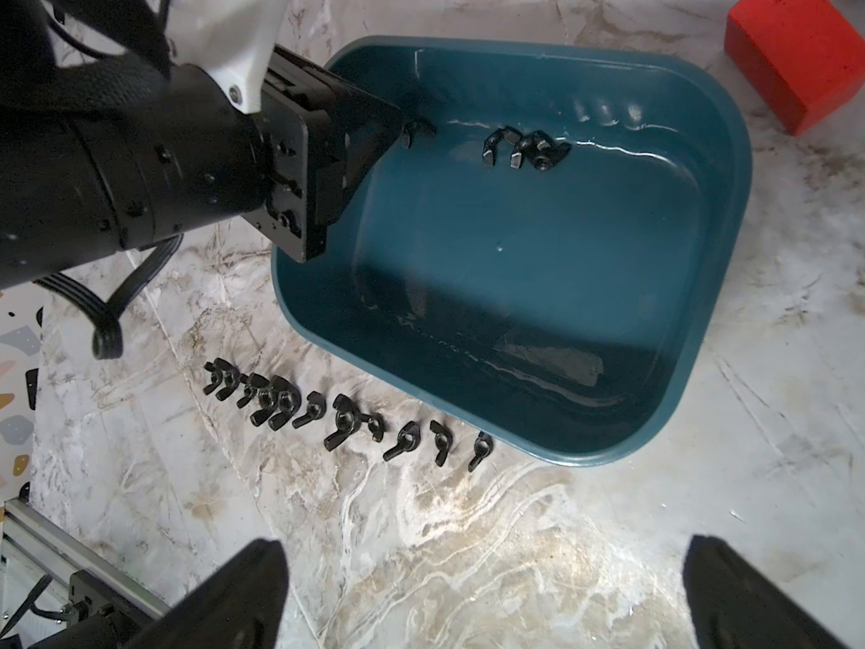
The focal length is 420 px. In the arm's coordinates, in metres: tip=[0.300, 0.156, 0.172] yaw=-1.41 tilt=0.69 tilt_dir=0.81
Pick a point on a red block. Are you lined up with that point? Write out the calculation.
Red block: at (805, 58)
Going straight down, the gripper lands at: (590, 462)
Offset right in the picture ≈ 0.085 m
Offset up in the picture ≈ 0.158 m
Picture right, in the arm's axes = (cos(yaw), sin(yaw)) = (cos(-1.41), sin(-1.41)) = (0.160, -0.987)
Picture up, in the arm's axes = (-sin(yaw), cos(yaw)) = (0.987, 0.160)
Move = offset right · picture right + offset up · picture up = 0.085 · (0.160, -0.987) + 0.158 · (0.987, 0.160) = (0.170, -0.059) m
Goal = tip + move = (0.300, 0.156) + (0.170, -0.059) = (0.470, 0.097) m
Distance to move = √(0.170² + (-0.059)²) = 0.180 m
Lined up (within 0.02 m)? 0.180 ≥ 0.02, so no
